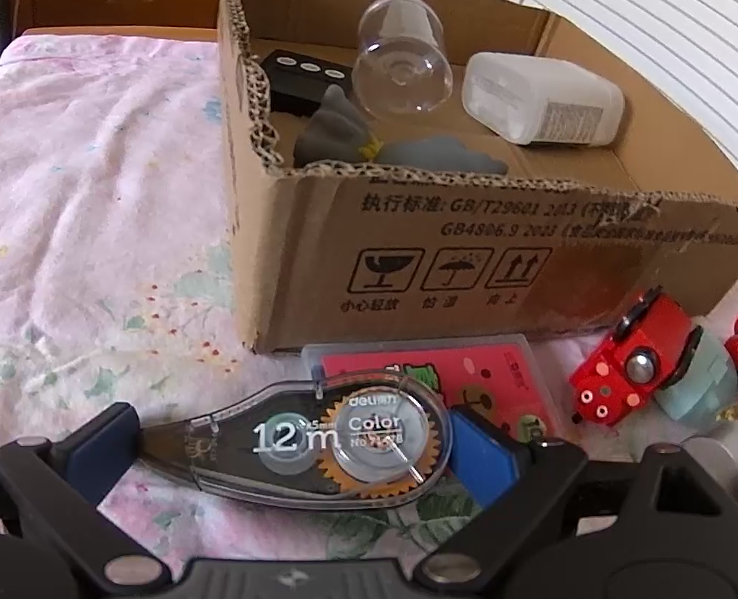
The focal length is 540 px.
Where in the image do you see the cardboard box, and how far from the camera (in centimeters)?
(517, 246), 16.4 centimeters

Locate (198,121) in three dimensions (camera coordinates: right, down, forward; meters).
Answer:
(-0.087, -0.093, 0.261)

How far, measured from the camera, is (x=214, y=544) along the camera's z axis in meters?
0.13

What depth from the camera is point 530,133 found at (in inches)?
10.93

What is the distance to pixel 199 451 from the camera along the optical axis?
0.13m

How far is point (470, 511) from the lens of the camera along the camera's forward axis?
0.16m

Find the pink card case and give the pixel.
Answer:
(437, 377)

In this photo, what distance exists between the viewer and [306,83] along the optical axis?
256mm

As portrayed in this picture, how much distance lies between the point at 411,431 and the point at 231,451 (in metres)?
0.04

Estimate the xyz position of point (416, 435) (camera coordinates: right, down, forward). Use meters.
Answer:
(0.012, 0.032, 0.126)

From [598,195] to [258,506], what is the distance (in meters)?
0.14

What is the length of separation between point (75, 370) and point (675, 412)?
233 millimetres

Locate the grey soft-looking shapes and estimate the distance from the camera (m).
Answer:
(335,126), 0.177 m

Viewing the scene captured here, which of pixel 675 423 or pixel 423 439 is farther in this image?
pixel 675 423

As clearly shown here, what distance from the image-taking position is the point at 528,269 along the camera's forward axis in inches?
6.93

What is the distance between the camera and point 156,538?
129mm

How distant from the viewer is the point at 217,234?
0.21 metres

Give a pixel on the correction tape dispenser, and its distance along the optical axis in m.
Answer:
(321, 442), 0.123 m

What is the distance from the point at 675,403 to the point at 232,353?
0.596 feet

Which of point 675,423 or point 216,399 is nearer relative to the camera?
point 216,399

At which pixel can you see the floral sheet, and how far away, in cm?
(45, 231), 18.6 cm

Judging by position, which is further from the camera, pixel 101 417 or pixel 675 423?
pixel 675 423
